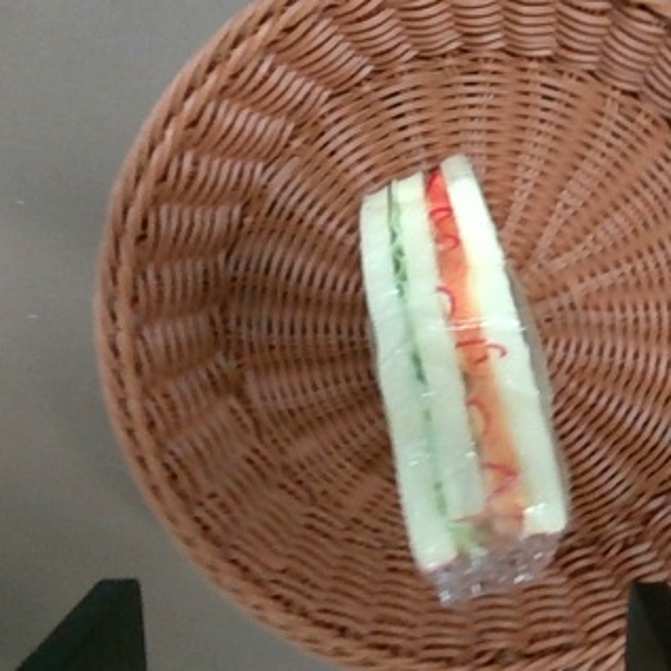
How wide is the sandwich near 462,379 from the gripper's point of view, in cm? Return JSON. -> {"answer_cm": 5.2}
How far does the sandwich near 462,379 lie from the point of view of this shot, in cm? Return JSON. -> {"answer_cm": 26.3}
